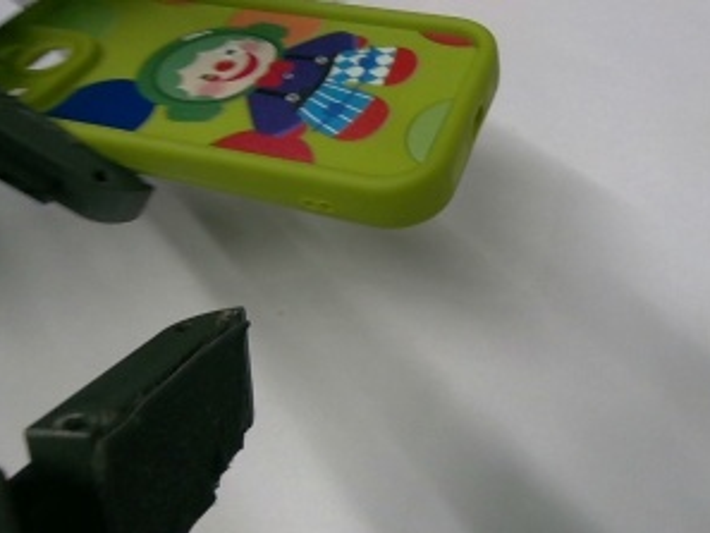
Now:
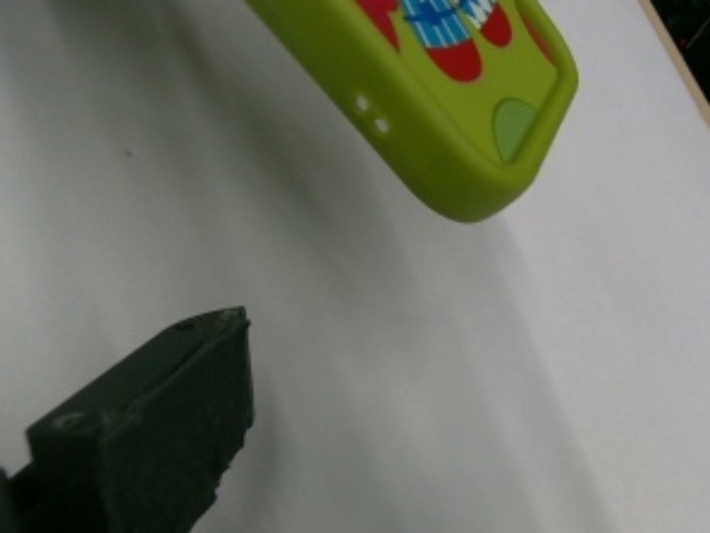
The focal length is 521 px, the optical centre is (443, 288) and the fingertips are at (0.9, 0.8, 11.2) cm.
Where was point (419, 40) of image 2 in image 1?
[328, 135]
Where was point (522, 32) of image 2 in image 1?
[431, 48]
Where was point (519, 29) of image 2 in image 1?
[428, 48]
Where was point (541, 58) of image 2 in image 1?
[455, 52]
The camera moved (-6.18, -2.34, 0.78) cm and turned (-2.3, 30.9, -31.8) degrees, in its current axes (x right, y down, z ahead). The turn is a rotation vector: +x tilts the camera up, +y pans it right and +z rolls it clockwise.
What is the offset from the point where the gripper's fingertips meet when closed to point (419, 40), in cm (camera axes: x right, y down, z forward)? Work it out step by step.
Same point in image 1: (328, 135)
Lens distortion: small
With the camera's turn undone = (328, 135) rotated by (2.3, -30.9, 31.8) degrees = (121, -70)
Disparity in x = 121 - 419 = -298 px
Pixels from centre = 121 - 443 = -322 px
Depth = (focal length * move right - pixels from centre * move ahead) / disparity = (521 * (-6.18) - (-322) * 0.78) / (-298) = (-3219.78 - (-251.16)) / (-298) = -2968.62 / (-298) = 10.0 cm
Right of the camera = (x - centre x) * depth / focal length = (419 - 443) * 10.0 / 521 = -0.5 cm
Down from the camera = (y - centre y) * depth / focal length = (40 - 288) * 10.0 / 521 = -4.8 cm
Offset = (right, down, depth) - fingertips = (-0.5, -4.8, 10.0) - (0.9, 0.8, 11.2) = (-1.4, -5.6, -1.2) cm
Would the fingertips close on that exact spot? no
